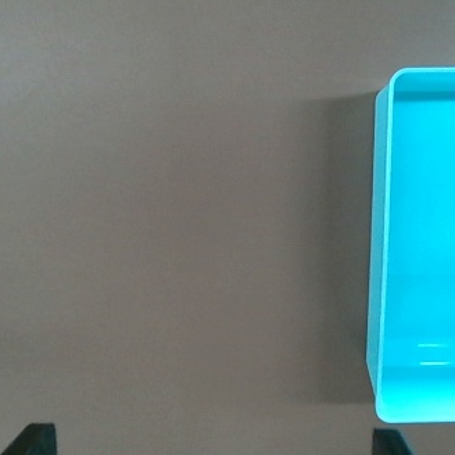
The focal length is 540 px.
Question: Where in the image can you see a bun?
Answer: not in view

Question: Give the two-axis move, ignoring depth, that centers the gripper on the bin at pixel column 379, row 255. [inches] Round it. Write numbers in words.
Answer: right: five inches and up: zero inches

